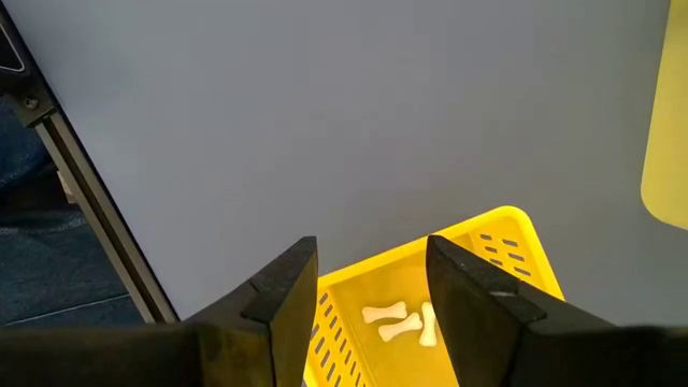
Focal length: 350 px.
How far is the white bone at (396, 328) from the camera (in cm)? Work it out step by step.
Real size ≈ 2.4 cm
Opposite edges: (381, 335), (420, 319)
Size in pixels = √((420 - 381)² + (335 - 319)²) = 42 px
Distance = focal length × real size / size in pixels = 350 × 2.4 / 42 = 20.0 cm
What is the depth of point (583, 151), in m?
0.189
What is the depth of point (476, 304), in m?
0.075
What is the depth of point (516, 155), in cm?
19.3
